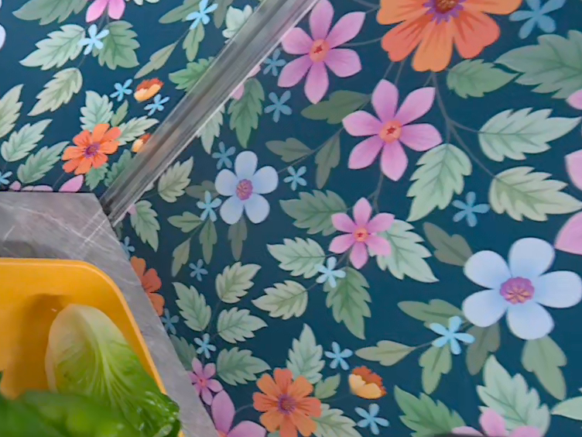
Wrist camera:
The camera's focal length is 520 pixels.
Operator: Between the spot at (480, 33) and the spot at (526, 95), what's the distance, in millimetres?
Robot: 72 millimetres
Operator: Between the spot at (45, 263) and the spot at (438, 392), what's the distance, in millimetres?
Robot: 441 millimetres
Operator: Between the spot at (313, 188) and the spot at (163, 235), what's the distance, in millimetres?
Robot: 230 millimetres
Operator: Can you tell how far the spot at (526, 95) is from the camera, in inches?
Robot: 24.2 inches
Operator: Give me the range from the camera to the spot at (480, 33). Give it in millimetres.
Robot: 631 millimetres
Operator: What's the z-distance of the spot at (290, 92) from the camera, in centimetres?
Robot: 70.5 centimetres
